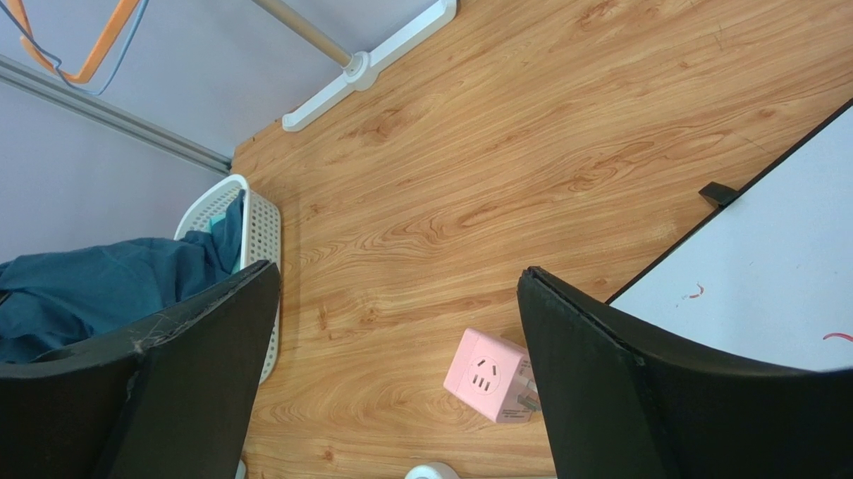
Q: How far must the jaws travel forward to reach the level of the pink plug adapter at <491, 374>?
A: 0.060 meters.
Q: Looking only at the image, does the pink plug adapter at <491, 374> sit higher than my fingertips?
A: No.
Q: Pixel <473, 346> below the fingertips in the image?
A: Yes.
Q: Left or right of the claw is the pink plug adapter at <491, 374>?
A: Right.
